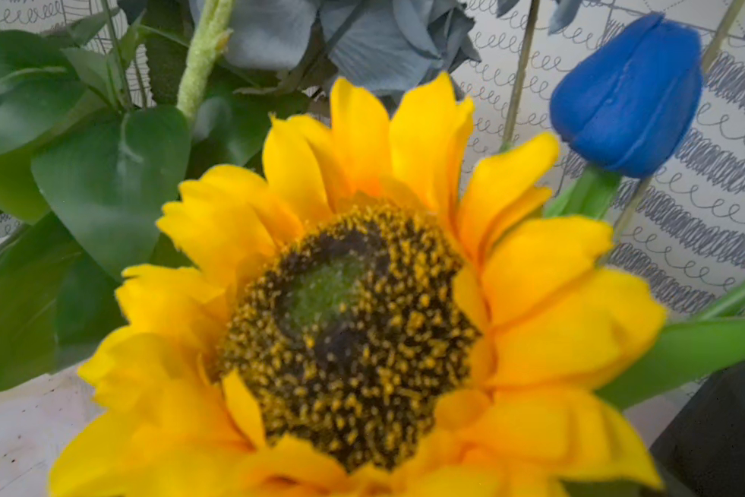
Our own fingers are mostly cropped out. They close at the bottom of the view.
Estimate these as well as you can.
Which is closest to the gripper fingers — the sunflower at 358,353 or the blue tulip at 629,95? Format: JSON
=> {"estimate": "sunflower"}
